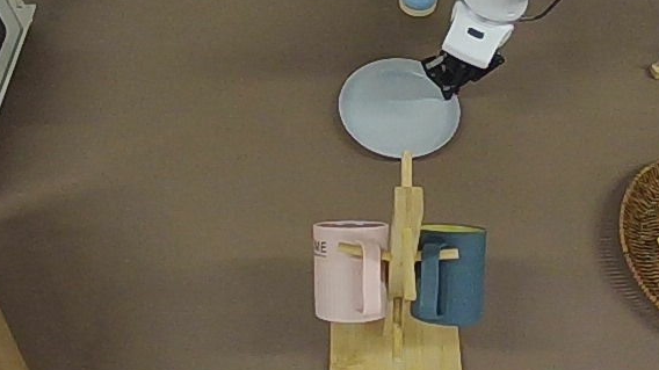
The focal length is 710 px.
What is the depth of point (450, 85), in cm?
107.2
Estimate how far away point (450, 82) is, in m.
1.07
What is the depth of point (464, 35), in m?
0.91
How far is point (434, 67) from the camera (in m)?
1.03
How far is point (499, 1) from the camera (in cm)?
88.1
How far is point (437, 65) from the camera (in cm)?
102.7
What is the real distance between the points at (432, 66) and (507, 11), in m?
0.17
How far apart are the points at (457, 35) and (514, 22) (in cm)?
7.7
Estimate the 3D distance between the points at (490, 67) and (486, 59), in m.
0.17
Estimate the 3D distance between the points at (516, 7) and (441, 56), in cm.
15.7
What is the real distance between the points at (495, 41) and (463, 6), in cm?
6.2
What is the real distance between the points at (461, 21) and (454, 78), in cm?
14.6
